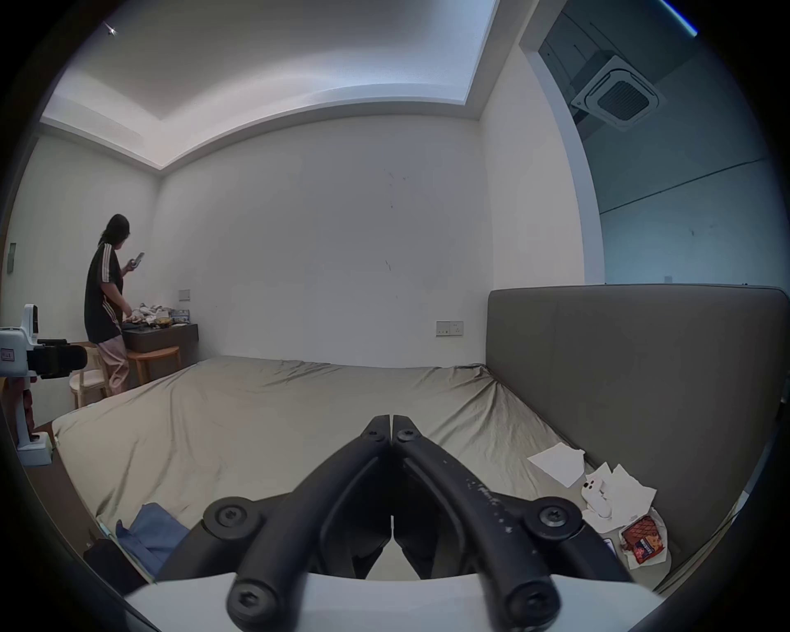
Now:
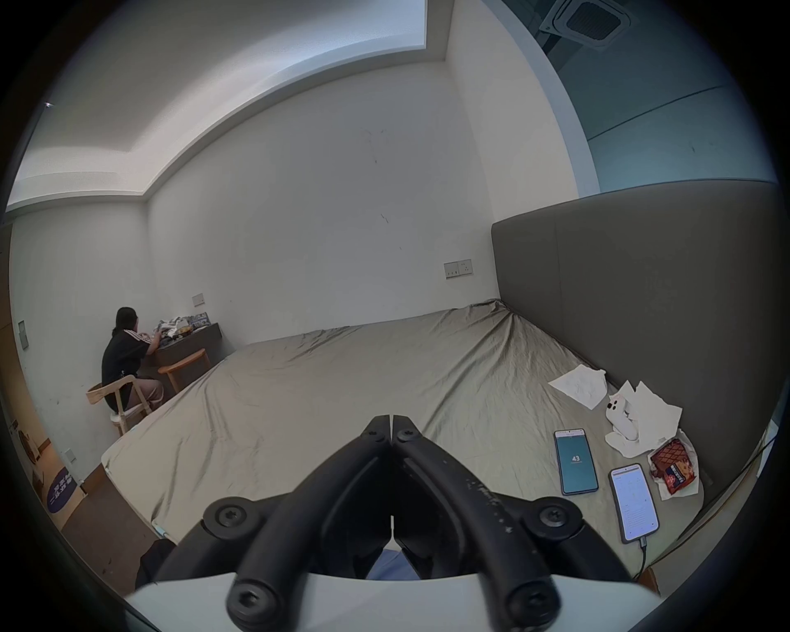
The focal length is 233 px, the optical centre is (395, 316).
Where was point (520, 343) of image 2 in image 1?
[502, 414]
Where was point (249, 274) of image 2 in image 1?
[241, 285]
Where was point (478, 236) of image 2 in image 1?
[475, 301]
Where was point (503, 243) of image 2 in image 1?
[499, 313]
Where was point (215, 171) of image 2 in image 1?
[236, 171]
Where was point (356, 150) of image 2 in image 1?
[377, 191]
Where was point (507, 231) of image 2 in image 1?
[505, 302]
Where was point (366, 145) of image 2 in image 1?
[387, 188]
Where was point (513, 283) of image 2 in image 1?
[502, 352]
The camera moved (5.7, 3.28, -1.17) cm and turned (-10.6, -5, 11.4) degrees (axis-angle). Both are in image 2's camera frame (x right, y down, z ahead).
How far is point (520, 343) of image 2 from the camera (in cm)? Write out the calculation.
Same point in image 1: (502, 414)
Lens distortion: too large to triangulate
Estimated depth ≈ 81.9 cm
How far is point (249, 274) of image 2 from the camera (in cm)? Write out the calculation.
Same point in image 1: (241, 285)
Lens distortion: too large to triangulate
Estimated depth ≈ 152.5 cm
